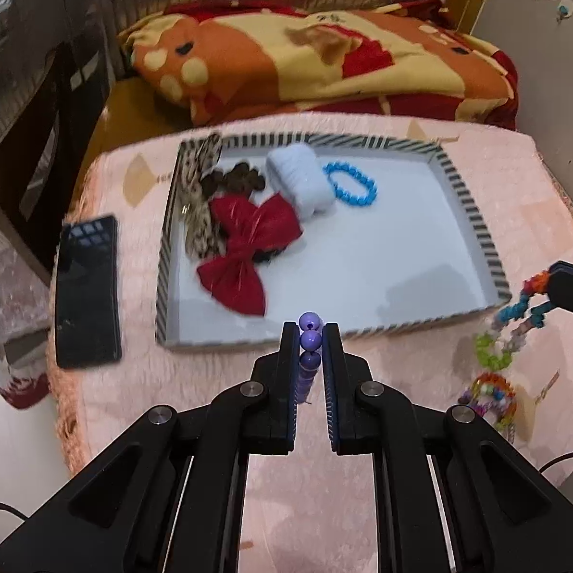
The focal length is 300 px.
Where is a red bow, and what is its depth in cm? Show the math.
Location: (267, 227)
Opposite edges: (237, 311), (257, 207)
Span in the image = √((257 − 237)² + (311 − 207)²) = 106 px
Actual span ≈ 9.1 cm
Distance from the camera = focal length × actual span ÷ span in the image = 300 × 9.1 ÷ 106 = 25.8 cm
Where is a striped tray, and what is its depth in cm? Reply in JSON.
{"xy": [414, 259], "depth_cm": 29.7}
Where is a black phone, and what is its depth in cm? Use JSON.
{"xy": [86, 279], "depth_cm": 23.2}
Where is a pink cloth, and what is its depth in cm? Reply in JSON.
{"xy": [307, 517], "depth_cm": 17.2}
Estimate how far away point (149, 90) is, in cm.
41.0
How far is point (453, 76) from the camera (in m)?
0.339
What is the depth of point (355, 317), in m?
0.259
